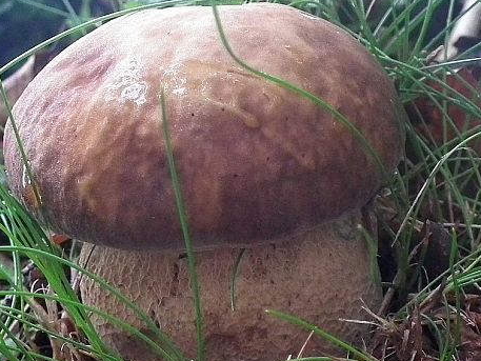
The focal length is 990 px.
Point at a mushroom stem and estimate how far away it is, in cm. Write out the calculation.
Location: (240, 315)
Endpoints: (97, 325), (379, 285)
Span in pixels = √((379 − 97)² + (325 − 285)²) = 285 px
Real span ≈ 7.2 cm
Distance = focal length × real span / span in pixels = 990 × 7.2 / 285 = 25.0 cm
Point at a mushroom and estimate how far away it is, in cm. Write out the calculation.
Location: (225, 177)
Endpoints: (105, 25), (326, 347)
Span in pixels = √((326 − 105)² + (347 − 25)²) = 391 px
Real span ≈ 9.1 cm
Distance = focal length × real span / span in pixels = 990 × 9.1 / 391 = 23.0 cm
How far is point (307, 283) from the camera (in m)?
0.250
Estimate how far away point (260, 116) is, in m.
0.223
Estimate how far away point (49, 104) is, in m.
0.239
